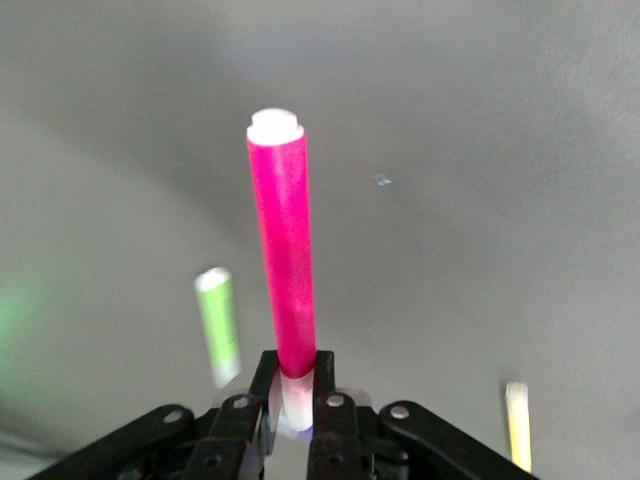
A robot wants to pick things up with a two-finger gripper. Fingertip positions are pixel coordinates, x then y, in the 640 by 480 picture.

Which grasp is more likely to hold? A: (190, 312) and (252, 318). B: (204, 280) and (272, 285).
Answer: A

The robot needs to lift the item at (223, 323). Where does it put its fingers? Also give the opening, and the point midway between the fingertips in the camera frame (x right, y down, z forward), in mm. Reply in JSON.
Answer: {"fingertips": [[204, 323], [239, 327]], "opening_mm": 29, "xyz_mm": [-79, 64, 304]}

